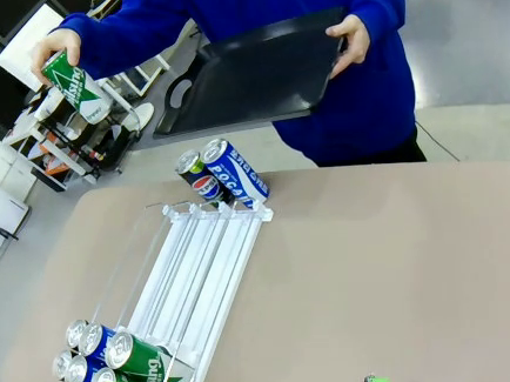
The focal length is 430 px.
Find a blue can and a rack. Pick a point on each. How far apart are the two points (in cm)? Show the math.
Blue can: at (223, 161), depth ≈ 65.0 cm
Rack: at (185, 302), depth ≈ 70.4 cm
Offset in the image plane ≈ 23.4 cm
Depth offset = 70.4 − 65.0 = 5.4 cm
Straight-line distance = √(offset in the image plane² + depth offset²) = √(23.4² + 5.4²) = 24.0 cm
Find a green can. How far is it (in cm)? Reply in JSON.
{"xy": [129, 355], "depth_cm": 51.4}
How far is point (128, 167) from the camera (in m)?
3.071
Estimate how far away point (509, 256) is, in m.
0.452
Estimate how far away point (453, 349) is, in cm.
44.2
